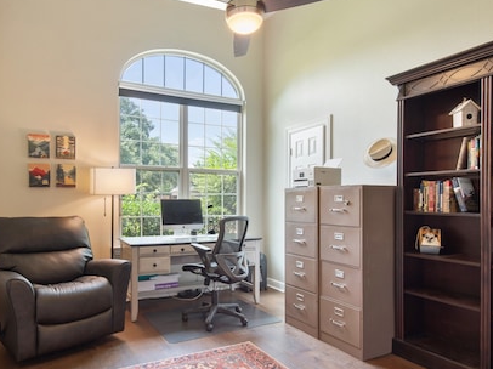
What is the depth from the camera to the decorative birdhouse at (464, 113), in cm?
240.6
